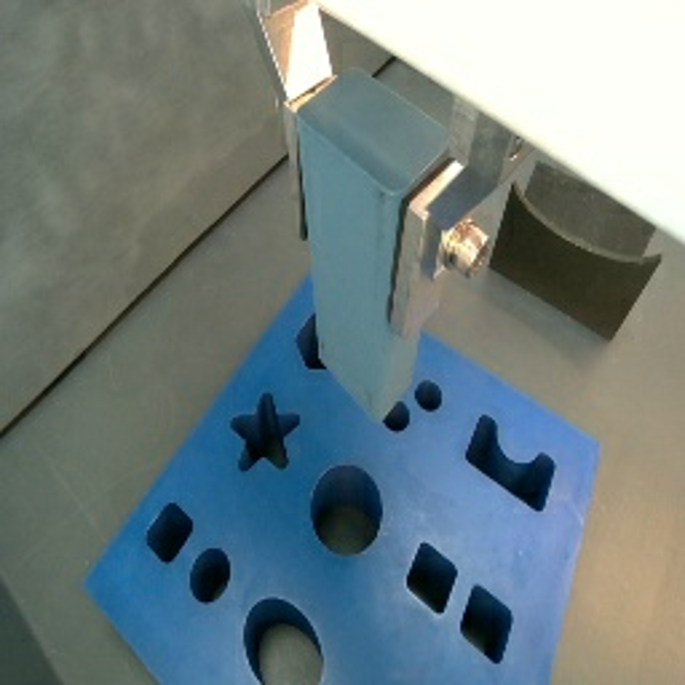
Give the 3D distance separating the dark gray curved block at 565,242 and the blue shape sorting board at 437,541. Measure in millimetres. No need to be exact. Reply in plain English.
Straight line: 232mm.
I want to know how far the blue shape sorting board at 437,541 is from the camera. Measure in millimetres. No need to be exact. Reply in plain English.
Around 242mm.
